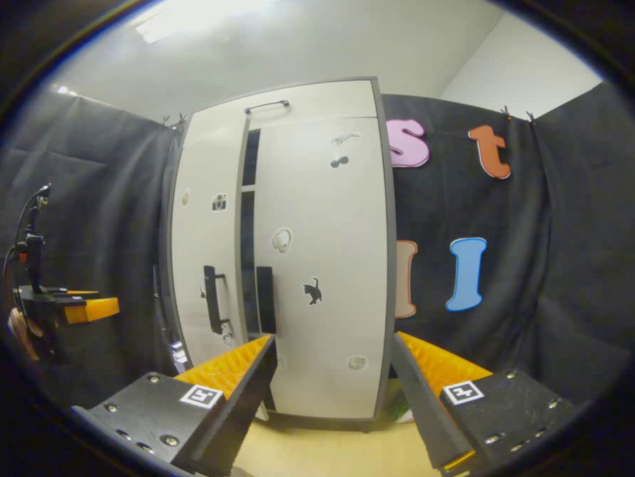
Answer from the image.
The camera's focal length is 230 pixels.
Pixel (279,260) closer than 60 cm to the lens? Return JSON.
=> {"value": true}
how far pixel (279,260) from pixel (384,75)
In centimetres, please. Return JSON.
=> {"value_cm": 217.4}
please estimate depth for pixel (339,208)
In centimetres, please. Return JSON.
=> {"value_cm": 41.3}
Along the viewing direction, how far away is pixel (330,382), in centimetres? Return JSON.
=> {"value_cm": 40.8}
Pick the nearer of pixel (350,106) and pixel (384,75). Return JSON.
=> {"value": "pixel (350,106)"}
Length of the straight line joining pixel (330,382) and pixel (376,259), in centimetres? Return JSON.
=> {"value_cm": 32.8}
